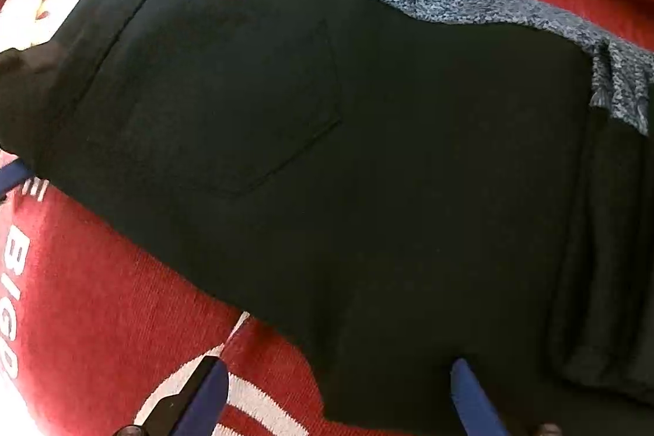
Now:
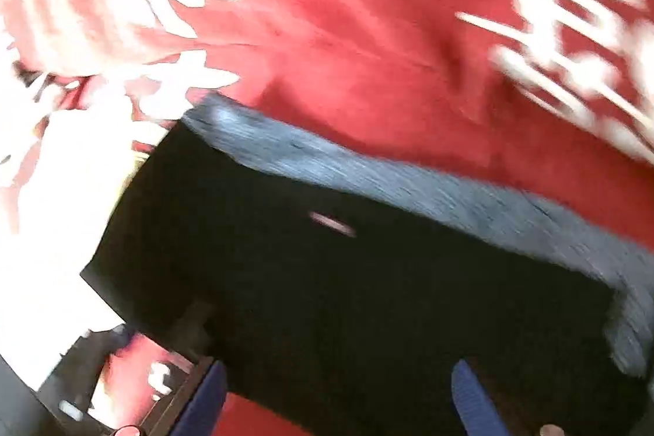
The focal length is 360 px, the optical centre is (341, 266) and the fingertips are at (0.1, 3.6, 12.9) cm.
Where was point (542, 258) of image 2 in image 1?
[485, 19]
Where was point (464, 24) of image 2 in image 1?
out of view
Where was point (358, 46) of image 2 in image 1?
out of view
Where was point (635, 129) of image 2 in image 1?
out of view
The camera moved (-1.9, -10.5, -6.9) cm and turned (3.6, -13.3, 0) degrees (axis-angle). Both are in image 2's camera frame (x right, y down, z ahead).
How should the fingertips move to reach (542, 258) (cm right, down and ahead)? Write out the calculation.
In image 1: (485, 19)
Lens distortion: too large to triangulate
Depth: about 18.7 cm
Right of the camera: about 11.8 cm
Down from the camera: about -0.5 cm
Offset = (right, down, depth) - fingertips = (11.8, -0.5, 18.7) - (0.1, 3.6, 12.9) = (11.7, -4.1, 5.8) cm
If I closed now, would that point be between the fingertips? no
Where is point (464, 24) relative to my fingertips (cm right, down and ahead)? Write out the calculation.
In image 1: out of view, so can't triangulate
Depth: about 16.2 cm
Right of the camera: about 7.0 cm
Down from the camera: about -13.8 cm
Offset = (right, down, depth) - fingertips = (7.0, -13.8, 16.2) - (0.1, 3.6, 12.9) = (6.9, -17.4, 3.3) cm
If I closed now, would that point be between the fingertips? no
